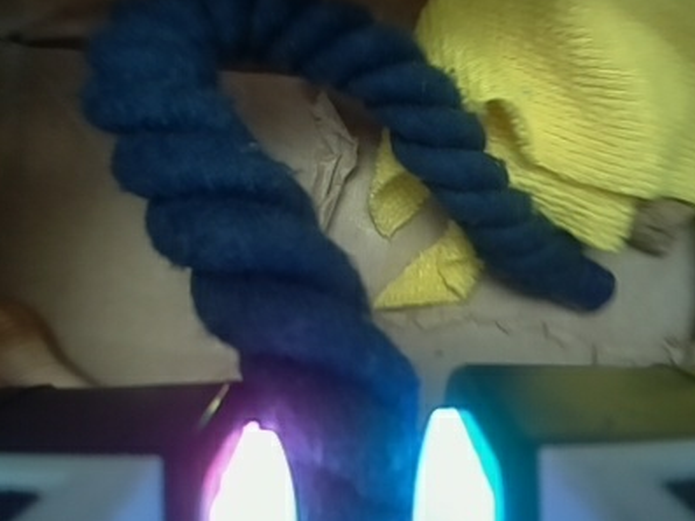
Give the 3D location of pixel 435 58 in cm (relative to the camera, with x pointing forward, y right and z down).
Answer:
(12.1, 1.9, -4.3)

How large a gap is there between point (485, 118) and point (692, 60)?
41 mm

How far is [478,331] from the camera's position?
0.147 metres

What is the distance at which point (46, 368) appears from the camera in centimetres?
15.5

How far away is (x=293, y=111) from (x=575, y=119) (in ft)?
0.216

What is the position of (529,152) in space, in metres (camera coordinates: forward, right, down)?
(0.121, 0.038, -0.022)

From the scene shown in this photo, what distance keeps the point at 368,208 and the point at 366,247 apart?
1.0cm

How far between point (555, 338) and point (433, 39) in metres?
0.079

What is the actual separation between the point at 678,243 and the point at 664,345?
25 mm

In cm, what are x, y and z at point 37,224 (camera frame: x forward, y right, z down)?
(15.4, -8.5, -0.9)

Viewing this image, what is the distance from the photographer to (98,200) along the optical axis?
0.500 feet

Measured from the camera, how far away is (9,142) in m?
0.152

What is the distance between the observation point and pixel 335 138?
0.142 metres

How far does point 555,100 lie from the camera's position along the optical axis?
0.116 meters

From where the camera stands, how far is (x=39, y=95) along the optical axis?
151 millimetres

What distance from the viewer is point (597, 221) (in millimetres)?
126

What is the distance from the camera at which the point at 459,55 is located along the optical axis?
0.119 metres

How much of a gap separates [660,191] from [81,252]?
0.472 ft
